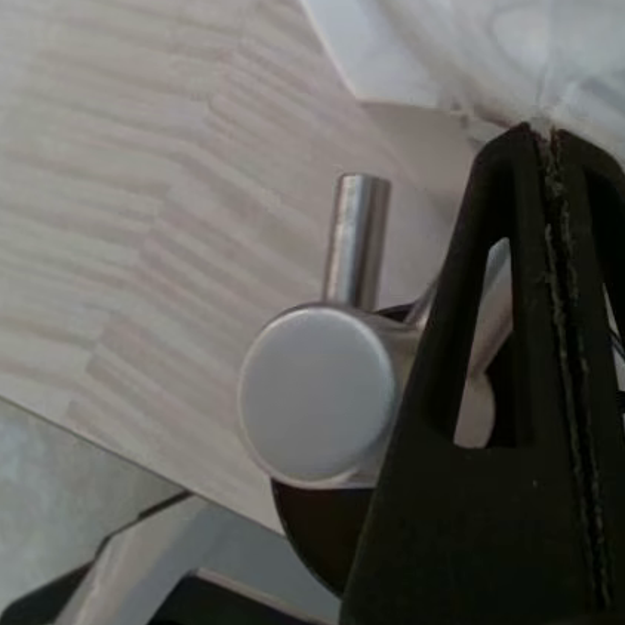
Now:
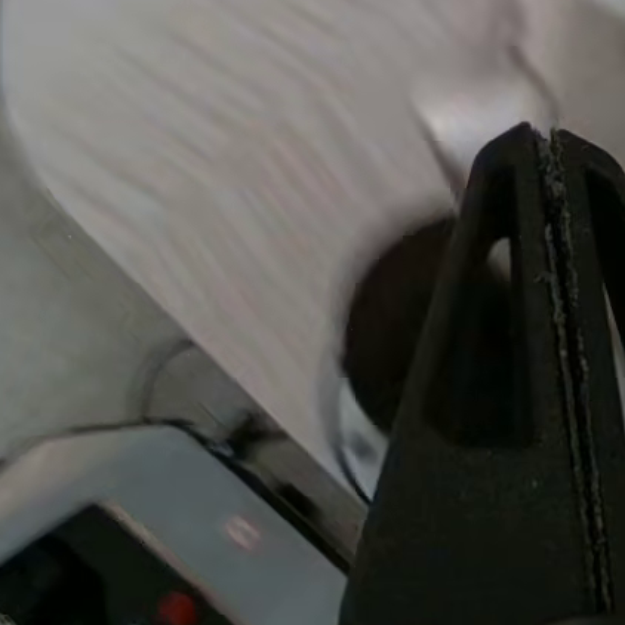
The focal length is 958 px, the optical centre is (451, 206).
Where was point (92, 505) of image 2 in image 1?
[187, 576]
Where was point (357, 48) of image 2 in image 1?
[227, 100]
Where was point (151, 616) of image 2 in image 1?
out of view
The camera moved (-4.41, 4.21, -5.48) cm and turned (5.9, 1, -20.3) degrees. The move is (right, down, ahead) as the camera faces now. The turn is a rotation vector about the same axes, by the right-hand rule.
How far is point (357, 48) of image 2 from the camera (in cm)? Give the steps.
Match in image 1: (227, 100)
Lens distortion: small
With the camera's turn undone = (227, 100) rotated by (-5.9, -1, 20.3) degrees = (245, 123)
Disparity in x = 245 - 357 = -112 px
Pixels from centre = 245 - 451 = -206 px
Depth = (focal length · move right - pixels from centre · move ahead) / disparity = (958 · (-4.41) - (-206) · (-5.48)) / (-112) = (-4224.78 - 1128.88) / (-112) = -5353.66 / (-112) = 47.8 cm
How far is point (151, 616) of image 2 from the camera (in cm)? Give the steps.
Match in image 1: out of view, so can't triangulate
Depth by eye ≈ 88.8 cm
